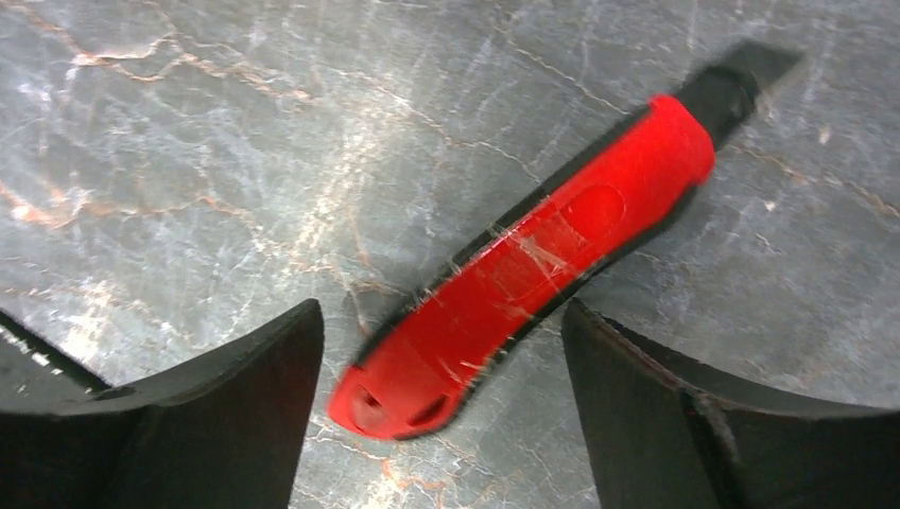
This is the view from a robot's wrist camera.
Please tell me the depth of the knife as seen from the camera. about 12.6 centimetres
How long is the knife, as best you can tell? about 17.6 centimetres
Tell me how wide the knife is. about 3.0 centimetres
